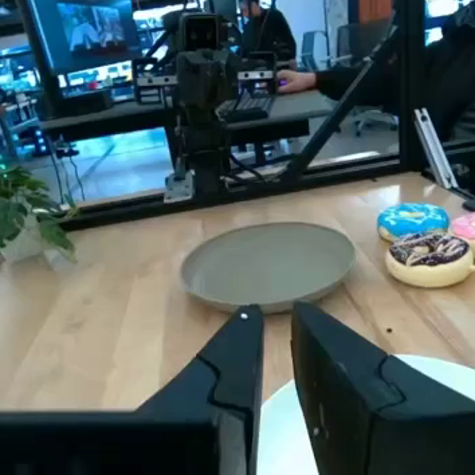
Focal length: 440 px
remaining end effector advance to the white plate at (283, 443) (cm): 11.6
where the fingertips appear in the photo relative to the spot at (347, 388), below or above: above
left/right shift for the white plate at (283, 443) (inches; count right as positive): 0.9
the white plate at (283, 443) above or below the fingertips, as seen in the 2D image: below
